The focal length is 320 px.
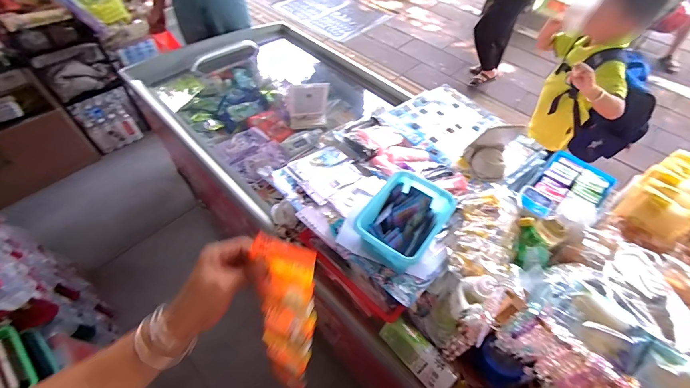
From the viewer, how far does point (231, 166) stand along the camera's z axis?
111.1 cm

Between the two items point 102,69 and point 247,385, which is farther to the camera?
point 102,69

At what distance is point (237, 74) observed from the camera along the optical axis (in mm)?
1360

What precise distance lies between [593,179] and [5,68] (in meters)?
2.19

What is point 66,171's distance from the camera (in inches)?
67.98

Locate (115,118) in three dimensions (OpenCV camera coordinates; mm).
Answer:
(-1313, -430, 1810)

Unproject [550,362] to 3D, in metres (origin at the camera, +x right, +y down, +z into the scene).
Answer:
(0.259, 0.212, 0.399)

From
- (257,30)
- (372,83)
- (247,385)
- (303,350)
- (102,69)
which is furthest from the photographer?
(102,69)

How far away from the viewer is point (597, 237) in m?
0.67

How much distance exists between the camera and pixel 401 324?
0.64m

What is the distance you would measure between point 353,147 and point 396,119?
0.17 meters

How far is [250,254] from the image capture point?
38.9cm

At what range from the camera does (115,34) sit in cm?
162.8

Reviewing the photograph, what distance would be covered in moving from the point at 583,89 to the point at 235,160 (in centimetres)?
121.4

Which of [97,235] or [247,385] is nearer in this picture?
[247,385]

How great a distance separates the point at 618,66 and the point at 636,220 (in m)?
0.67

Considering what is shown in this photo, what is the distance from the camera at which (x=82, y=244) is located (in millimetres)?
1683

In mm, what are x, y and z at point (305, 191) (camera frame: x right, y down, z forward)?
(-97, -5, 778)

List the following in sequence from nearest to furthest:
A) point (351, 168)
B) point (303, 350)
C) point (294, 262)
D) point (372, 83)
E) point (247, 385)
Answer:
point (294, 262), point (303, 350), point (351, 168), point (247, 385), point (372, 83)

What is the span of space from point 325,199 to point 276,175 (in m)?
0.14

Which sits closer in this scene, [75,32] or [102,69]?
[75,32]

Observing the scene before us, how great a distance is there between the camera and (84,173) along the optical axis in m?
1.68

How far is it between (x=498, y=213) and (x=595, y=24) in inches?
38.78
